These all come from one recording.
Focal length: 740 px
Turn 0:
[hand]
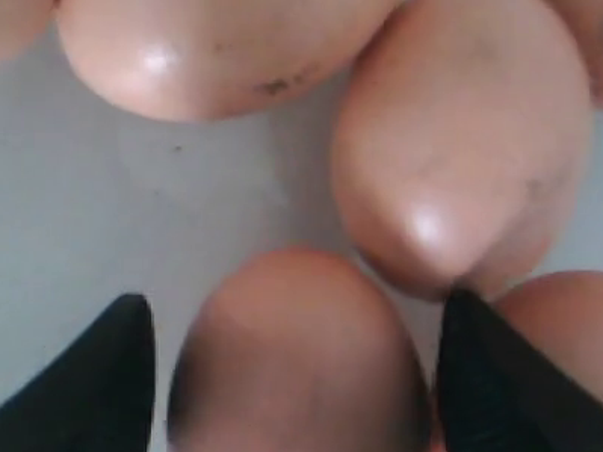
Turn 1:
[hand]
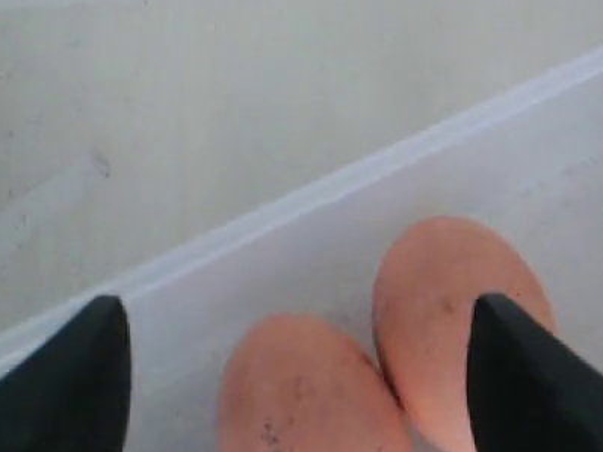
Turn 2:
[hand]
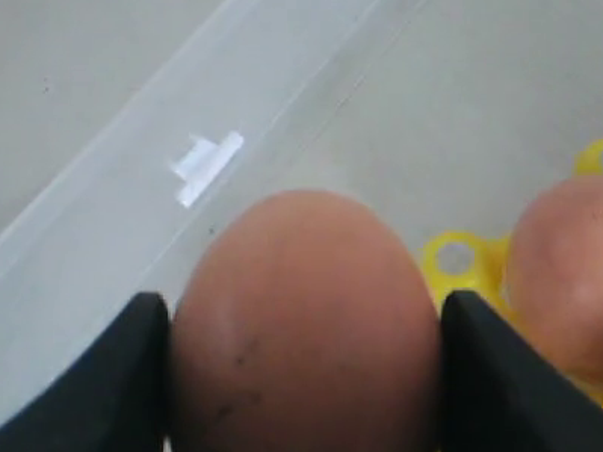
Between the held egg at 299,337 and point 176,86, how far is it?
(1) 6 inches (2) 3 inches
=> 1
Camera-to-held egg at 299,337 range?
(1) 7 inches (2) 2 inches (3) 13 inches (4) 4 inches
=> 4
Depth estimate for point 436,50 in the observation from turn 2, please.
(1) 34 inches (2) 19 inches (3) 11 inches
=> 3
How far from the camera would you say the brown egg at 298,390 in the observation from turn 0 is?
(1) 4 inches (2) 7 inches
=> 1
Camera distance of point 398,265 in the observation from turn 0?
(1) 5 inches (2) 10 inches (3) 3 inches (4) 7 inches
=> 1
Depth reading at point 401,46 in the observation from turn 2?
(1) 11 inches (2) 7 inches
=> 1
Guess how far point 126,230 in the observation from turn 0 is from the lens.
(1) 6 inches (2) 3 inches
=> 1
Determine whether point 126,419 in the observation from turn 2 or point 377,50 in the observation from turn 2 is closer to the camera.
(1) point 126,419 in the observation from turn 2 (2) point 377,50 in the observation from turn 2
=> 1
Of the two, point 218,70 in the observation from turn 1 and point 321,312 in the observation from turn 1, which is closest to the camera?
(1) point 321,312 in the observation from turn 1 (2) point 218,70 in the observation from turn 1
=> 1
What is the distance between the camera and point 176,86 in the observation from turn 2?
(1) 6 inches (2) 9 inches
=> 2
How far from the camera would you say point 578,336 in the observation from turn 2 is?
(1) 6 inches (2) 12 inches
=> 1
